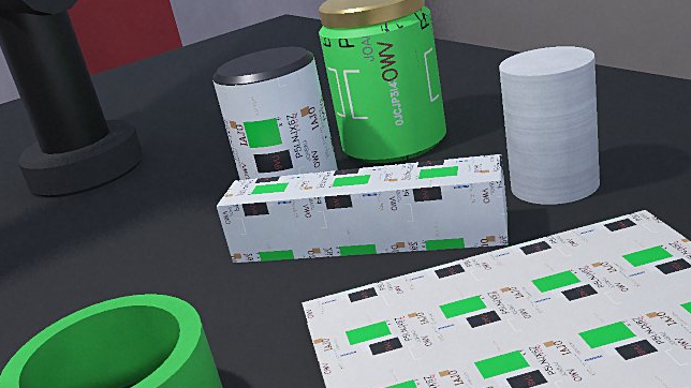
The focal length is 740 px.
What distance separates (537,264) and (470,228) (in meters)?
0.060

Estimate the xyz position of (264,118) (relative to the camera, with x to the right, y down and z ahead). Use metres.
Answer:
(-0.056, -0.052, 0.507)

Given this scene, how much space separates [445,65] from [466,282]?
1.513ft

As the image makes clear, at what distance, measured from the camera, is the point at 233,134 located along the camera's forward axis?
1.725 feet

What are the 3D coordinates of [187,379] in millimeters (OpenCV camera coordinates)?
(-70, 82, 320)

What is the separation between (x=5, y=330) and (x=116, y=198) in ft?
0.640

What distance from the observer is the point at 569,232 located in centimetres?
42.3

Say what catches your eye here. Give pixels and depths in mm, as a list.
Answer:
- can [275,114]: 506 mm
- jar [383,72]: 563 mm
- cylinder [552,123]: 463 mm

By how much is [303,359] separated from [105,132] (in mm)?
406

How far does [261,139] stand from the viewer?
51.4cm

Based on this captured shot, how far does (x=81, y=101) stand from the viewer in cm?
67.1

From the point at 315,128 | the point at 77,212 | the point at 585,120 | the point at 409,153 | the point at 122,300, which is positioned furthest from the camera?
the point at 77,212

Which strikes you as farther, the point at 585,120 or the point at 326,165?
the point at 326,165

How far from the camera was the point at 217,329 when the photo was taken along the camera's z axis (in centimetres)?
42.5

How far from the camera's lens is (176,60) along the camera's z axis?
1113mm

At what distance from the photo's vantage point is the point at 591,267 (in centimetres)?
38.7

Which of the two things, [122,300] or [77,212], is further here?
[77,212]

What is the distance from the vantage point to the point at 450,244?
1.500ft
